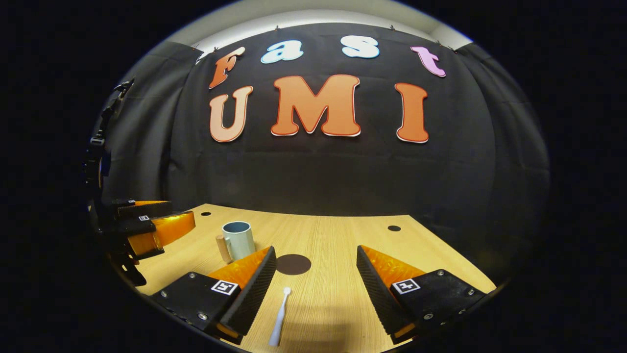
Query: camera to the spot at pixel 434,158 distance pls
Answer in centimeters. Just the number.
Result: 51.1
Query: camera to the spot at pixel 274,103 distance pls
Answer in centimeters. Just the number.
Result: 57.4
Query: camera to the spot at pixel 340,216 distance pls
Answer in centimeters. Just the number.
Result: 64.3
Query: camera to the spot at pixel 419,188 distance pls
Answer in centimeters. Just the number.
Result: 55.8
Query: camera to the spot at pixel 244,252 distance pls
Answer in centimeters. Just the number.
Result: 30.4
